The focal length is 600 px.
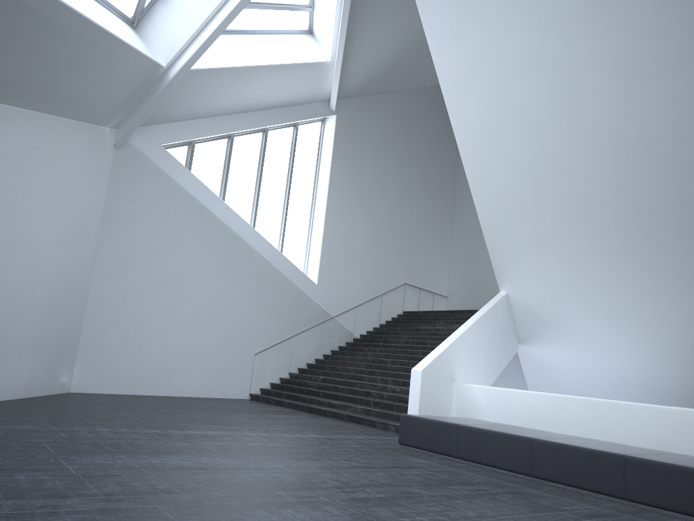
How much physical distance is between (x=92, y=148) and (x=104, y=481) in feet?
30.7

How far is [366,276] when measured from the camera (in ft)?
70.9

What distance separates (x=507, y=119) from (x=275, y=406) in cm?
886

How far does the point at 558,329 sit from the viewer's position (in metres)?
16.2

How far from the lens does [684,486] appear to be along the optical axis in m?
5.63

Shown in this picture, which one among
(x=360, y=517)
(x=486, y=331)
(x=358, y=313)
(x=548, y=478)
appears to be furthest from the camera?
(x=358, y=313)

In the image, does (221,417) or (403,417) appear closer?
(403,417)

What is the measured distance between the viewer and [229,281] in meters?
16.6

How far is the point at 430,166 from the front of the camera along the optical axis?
25.4 metres

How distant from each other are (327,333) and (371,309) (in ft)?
8.43

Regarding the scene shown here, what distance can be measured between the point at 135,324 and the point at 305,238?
7149mm

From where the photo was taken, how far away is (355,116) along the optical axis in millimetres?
21332

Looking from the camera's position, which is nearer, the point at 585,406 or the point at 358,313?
the point at 585,406

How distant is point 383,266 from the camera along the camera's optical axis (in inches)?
885

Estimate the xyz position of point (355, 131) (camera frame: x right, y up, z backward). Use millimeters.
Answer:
(300, 4577, -21309)

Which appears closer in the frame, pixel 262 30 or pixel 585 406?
pixel 585 406

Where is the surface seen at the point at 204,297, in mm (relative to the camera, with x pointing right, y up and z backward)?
(-3771, -976, -15888)

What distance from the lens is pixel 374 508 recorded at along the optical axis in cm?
508

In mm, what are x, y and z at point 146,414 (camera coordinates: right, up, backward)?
(-3469, -2650, -10377)

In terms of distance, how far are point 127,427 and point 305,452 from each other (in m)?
2.62

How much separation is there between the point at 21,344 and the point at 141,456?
547 centimetres

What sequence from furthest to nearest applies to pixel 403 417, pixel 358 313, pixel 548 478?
1. pixel 358 313
2. pixel 403 417
3. pixel 548 478

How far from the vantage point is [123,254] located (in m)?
14.1
